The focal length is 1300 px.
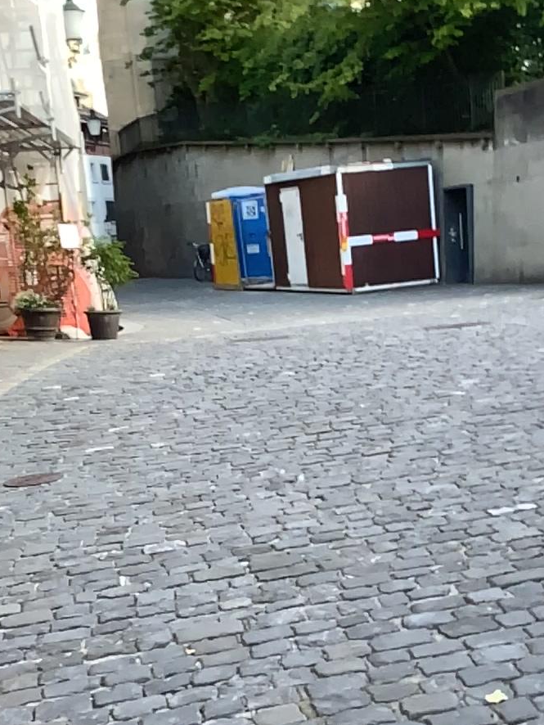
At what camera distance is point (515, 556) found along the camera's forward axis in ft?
14.3

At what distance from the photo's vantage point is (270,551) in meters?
4.81

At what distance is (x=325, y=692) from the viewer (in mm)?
3383

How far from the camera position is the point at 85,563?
16.3 ft

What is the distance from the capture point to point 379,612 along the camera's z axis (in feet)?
13.0

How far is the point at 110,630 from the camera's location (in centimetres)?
414
